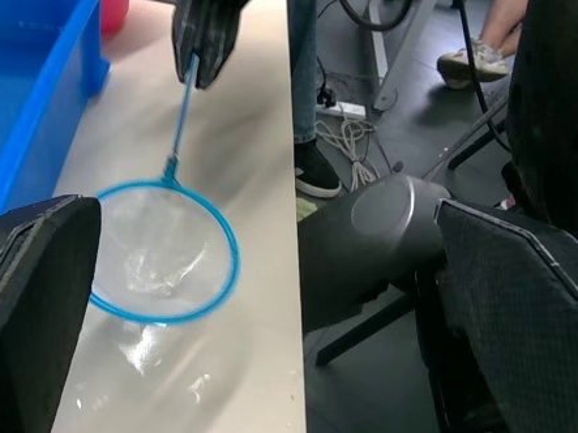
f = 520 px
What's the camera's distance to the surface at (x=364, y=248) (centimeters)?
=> approximately 45.2 cm
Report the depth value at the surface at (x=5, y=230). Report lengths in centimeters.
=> approximately 6.9 cm
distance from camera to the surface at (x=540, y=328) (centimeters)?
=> approximately 7.1 cm
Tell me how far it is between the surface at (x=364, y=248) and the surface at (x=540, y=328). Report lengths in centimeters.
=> approximately 38.3 cm
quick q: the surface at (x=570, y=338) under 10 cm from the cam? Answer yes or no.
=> yes
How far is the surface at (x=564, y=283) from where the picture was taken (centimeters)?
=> approximately 6.8 cm
